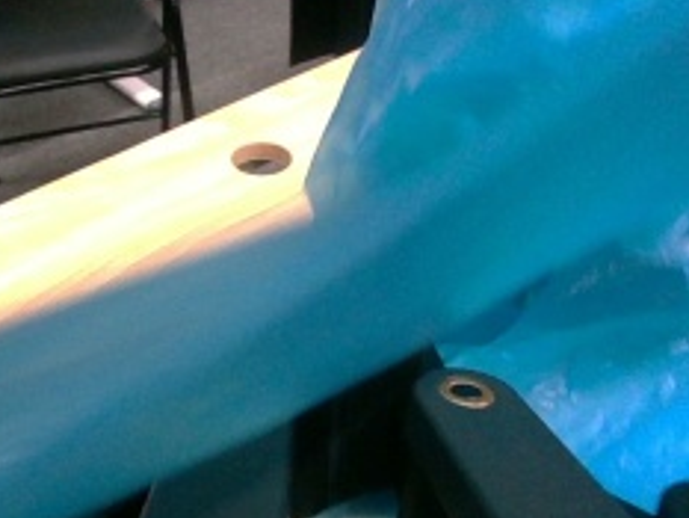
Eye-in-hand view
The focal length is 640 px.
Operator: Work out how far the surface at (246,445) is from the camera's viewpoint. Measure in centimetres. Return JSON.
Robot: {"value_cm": 6.7}
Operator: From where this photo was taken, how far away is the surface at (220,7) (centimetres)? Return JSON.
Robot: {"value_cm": 232.0}
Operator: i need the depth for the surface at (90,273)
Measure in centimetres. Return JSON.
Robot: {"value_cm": 40.7}
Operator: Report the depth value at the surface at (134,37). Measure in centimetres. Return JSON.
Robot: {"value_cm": 108.2}
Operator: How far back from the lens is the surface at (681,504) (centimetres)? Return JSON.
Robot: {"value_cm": 6.0}
